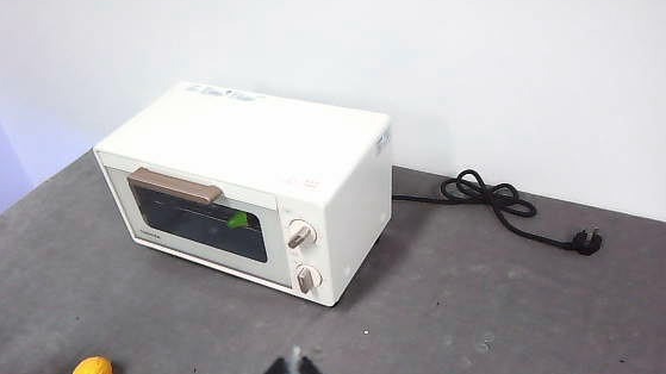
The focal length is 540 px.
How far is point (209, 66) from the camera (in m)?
1.000
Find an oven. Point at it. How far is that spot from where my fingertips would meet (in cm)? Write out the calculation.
Where the fingertips would meet: pixel (293, 370), depth ≈ 13.4 cm
Oven: pixel (261, 137), depth ≈ 70.3 cm
Ahead = object depth - fingertip depth = 70.3 - 13.4 = 56.9 cm
Right of the fingertips ≈ -4.3 cm
Down from the fingertips ≈ -19.5 cm
Distance = √(ahead² + right² + down²) = √(56.9² + (-4.3)² + (-19.5)²) = 60.3 cm
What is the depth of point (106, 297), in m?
0.809
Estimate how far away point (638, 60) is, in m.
0.672
